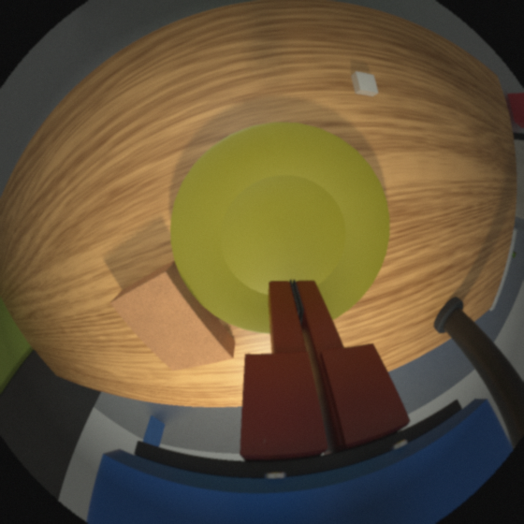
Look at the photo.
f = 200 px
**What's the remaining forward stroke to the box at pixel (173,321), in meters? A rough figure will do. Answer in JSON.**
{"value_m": 0.07}

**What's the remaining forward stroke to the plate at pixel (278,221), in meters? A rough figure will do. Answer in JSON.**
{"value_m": 0.10}

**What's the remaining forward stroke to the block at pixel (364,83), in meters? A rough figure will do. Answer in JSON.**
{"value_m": 0.10}

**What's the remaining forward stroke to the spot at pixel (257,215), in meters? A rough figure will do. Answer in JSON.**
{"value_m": 0.10}

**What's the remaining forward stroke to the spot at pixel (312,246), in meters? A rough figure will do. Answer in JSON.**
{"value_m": 0.10}

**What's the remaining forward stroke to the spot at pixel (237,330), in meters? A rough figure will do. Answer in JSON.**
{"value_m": 0.10}

